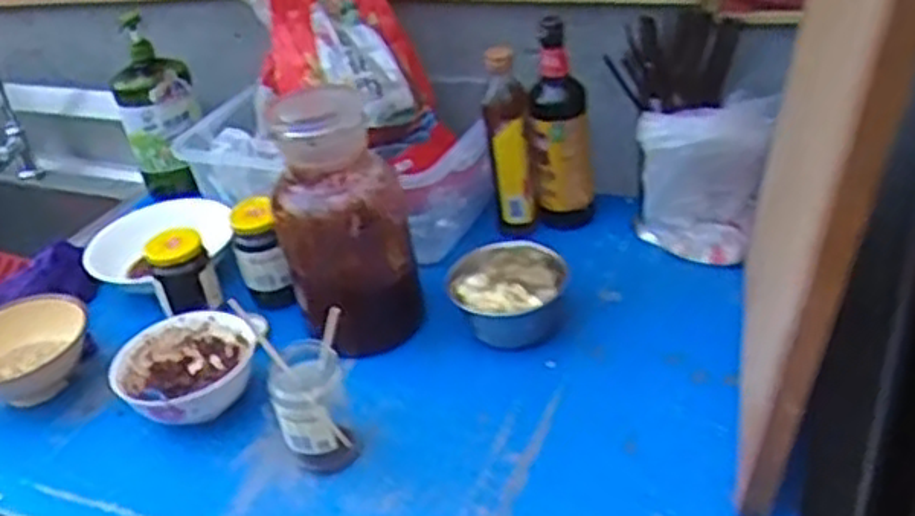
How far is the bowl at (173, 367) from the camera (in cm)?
95.8
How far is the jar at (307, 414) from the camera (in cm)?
83.9
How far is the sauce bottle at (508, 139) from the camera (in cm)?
108.9
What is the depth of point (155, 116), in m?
1.240
